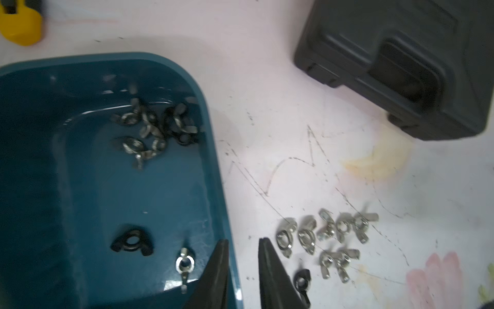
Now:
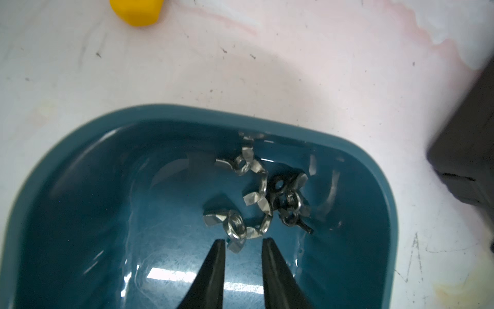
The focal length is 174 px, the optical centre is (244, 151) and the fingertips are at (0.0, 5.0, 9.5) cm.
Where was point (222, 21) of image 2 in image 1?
[90, 22]
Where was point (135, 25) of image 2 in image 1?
[27, 44]
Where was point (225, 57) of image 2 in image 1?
[99, 44]
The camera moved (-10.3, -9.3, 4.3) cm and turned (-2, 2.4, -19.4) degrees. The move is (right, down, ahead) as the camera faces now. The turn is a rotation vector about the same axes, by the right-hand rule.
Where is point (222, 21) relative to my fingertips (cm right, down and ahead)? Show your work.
In image 1: (90, 22)
Lens distortion: small
Corrected for the turn = (90, 22) rotated by (2, -2.4, 19.4) degrees = (128, -41)
Shift in x = 128 − 222 = -94 px
Pixels from centre = 128 − 244 = -116 px
Depth = (focal length × move right − pixels from centre × move ahead) / shift = (174 × (-10.3) − (-116) × 4.3) / (-94) = (-1792.2 − (-498.8)) / (-94) = -1293.4 / (-94) = 13.8 cm
Right of the camera ≈ -1.7 cm
Down from the camera ≈ -9.7 cm
From the fingertips = (right, down, depth) − fingertips = (-1.7, -9.7, 13.8) − (0.0, 5.0, 9.5) = (-1.7, -14.7, 4.3) cm
Between the fingers? no
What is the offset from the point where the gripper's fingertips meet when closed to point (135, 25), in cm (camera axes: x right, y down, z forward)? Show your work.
In image 1: (27, 44)
Lens distortion: small
Corrected for the turn = (27, 44) rotated by (2, -2.4, 19.4) degrees = (54, -44)
Shift in x = 54 − 135 = -81 px
Pixels from centre = 54 − 244 = -190 px
Depth = (focal length × move right − pixels from centre × move ahead) / shift = (174 × (-10.3) − (-190) × 4.3) / (-81) = (-1792.2 − (-817)) / (-81) = -975.2 / (-81) = 12.0 cm
Right of the camera ≈ -7.5 cm
Down from the camera ≈ -8.2 cm
From the fingertips = (right, down, depth) − fingertips = (-7.5, -8.2, 12.0) − (0.0, 5.0, 9.5) = (-7.5, -13.2, 2.5) cm
Between the fingers? no
